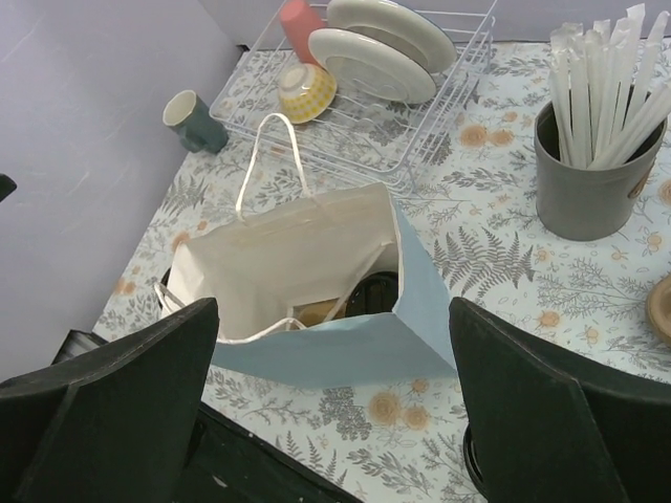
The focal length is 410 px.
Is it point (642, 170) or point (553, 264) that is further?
point (553, 264)

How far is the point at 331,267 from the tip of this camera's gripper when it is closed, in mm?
320

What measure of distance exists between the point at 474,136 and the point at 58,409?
2.097ft

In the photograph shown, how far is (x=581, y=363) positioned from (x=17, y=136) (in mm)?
850

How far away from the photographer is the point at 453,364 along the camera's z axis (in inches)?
17.81

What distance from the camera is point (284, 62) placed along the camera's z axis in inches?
34.62

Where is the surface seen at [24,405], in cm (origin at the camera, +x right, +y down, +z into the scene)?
(-4.4, 2.1, 5.8)

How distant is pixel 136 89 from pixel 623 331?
0.907m

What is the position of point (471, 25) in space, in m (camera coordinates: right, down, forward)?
(0.216, -0.367, 0.649)

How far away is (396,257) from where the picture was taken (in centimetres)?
42.9

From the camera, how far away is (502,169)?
0.577m

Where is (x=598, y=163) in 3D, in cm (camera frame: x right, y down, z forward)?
(27.2, -9.6, 42.3)

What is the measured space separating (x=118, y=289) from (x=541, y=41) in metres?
0.884

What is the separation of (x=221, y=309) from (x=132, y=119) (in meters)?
0.591

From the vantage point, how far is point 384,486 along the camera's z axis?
48.7 cm

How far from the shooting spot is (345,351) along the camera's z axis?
36.1 centimetres

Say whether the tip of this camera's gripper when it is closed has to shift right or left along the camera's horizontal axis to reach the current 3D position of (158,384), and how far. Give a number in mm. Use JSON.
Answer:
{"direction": "left", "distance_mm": 42}

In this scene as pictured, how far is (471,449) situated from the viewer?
0.410 metres

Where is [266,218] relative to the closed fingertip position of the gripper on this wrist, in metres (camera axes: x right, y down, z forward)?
(-0.061, -0.053, 0.223)

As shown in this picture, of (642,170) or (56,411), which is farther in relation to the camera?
(642,170)

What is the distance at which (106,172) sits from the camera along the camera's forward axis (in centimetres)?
80.4

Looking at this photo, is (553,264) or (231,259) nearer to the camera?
(231,259)

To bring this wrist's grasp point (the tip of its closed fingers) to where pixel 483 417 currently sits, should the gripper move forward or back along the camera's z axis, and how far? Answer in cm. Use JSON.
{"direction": "back", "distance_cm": 3.5}

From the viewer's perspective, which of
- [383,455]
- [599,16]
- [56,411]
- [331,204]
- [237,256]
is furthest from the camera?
[599,16]

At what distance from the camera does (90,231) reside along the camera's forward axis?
80.0cm

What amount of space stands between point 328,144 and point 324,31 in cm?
21.7

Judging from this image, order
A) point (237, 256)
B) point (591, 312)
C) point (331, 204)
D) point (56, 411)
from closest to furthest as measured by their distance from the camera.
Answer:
point (56, 411), point (331, 204), point (237, 256), point (591, 312)
